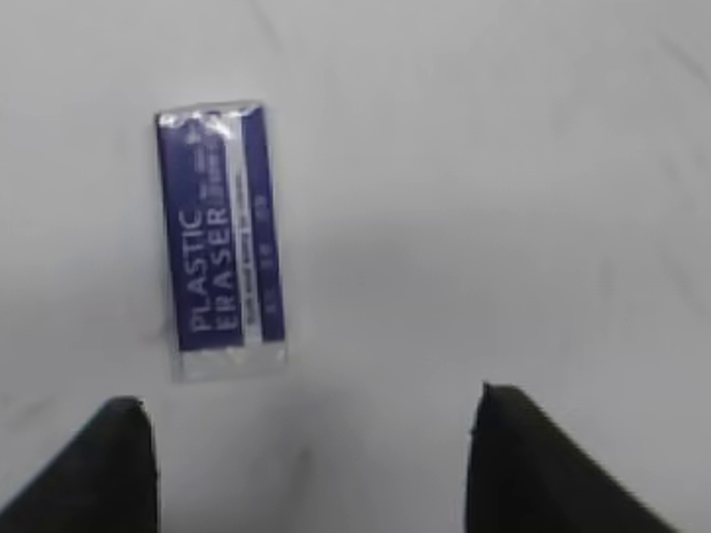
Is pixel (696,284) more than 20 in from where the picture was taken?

No

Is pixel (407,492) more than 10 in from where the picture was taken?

No

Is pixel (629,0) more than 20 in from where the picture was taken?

No

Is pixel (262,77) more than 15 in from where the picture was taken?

No

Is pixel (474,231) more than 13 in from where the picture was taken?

No

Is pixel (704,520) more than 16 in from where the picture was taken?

No

